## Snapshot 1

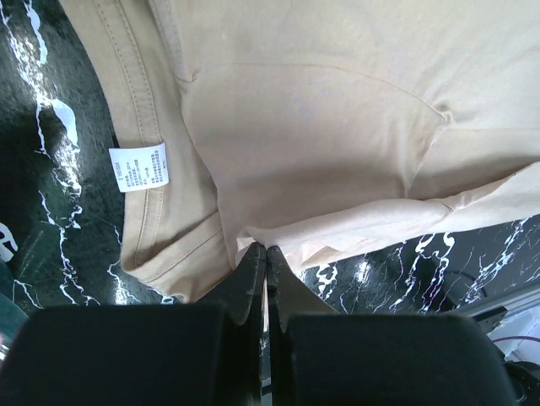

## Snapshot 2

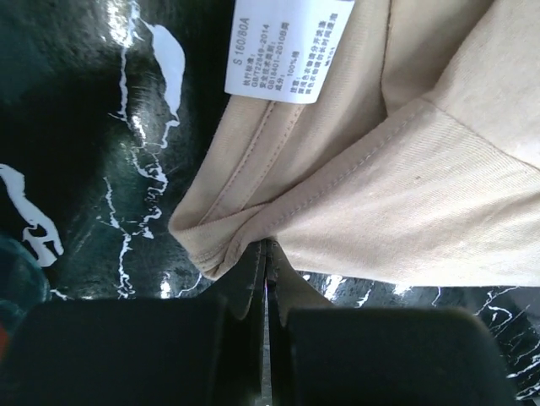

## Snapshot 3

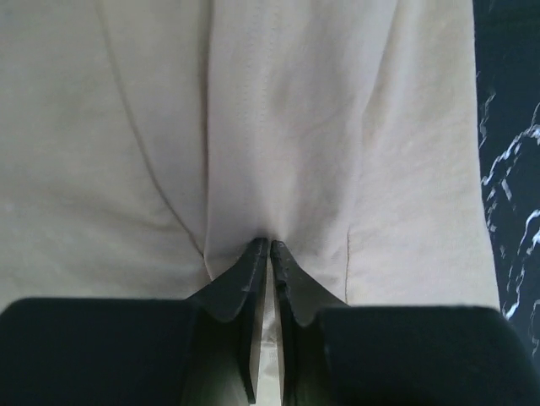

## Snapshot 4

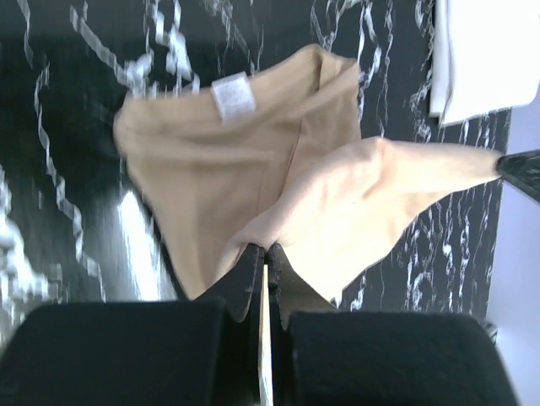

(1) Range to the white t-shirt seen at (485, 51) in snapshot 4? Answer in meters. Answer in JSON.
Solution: {"answer_m": 0.426}
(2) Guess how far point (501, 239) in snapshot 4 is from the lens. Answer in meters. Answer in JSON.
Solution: {"answer_m": 0.644}
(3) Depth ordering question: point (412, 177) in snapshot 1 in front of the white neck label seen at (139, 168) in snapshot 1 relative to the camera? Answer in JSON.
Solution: {"answer": false}
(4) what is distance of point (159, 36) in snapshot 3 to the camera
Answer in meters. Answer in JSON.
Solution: {"answer_m": 0.110}
